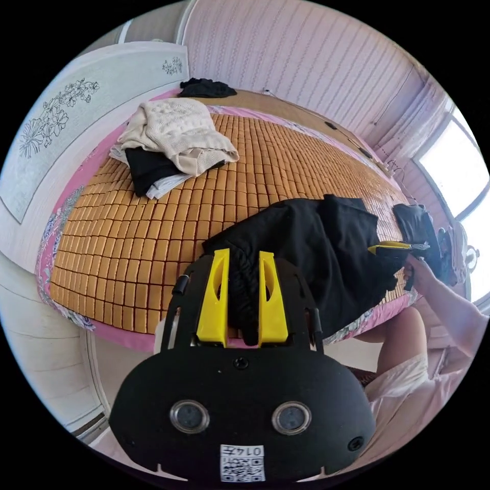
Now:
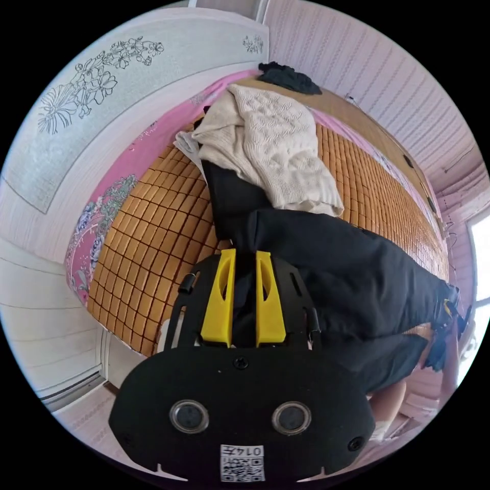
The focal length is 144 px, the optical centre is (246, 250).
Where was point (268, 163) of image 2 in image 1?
[163, 136]
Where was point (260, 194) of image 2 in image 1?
[160, 156]
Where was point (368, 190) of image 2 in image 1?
[273, 144]
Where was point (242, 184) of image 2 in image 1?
[146, 153]
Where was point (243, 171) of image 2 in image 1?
[146, 144]
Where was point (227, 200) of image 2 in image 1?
[138, 165]
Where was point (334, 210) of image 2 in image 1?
[228, 154]
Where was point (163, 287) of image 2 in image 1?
[99, 244]
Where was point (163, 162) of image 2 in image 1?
[102, 168]
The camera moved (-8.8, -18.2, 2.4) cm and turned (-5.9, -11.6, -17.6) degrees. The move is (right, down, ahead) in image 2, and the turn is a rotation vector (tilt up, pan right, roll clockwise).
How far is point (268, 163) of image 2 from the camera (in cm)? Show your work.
Same point in image 1: (163, 136)
Lens distortion: too large to triangulate
Depth ≈ 19.7 cm
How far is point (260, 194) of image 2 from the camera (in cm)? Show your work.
Same point in image 1: (160, 156)
Lens distortion: too large to triangulate
Depth ≈ 21.8 cm
